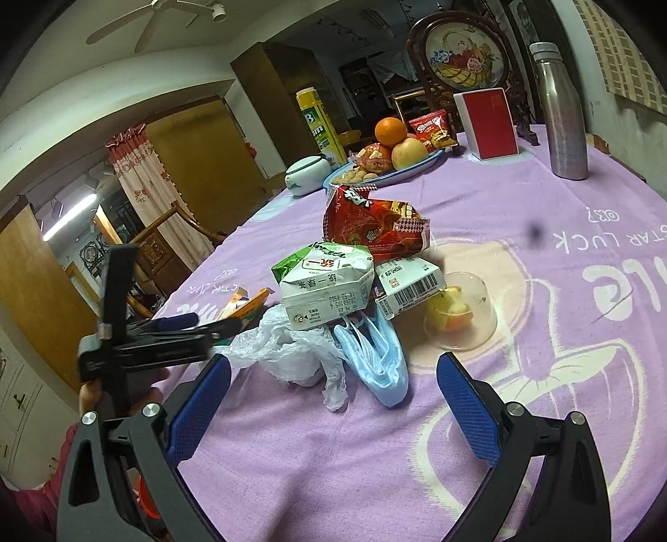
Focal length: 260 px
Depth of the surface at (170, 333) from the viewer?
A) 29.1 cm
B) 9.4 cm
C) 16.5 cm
C
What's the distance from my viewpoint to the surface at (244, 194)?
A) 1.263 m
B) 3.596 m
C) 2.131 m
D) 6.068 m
C
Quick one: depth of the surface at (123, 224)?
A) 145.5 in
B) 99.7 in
B
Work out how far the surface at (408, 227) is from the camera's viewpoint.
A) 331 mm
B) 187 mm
B
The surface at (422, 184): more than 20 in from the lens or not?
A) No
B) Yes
A
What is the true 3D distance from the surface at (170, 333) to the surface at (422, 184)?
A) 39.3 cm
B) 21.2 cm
A
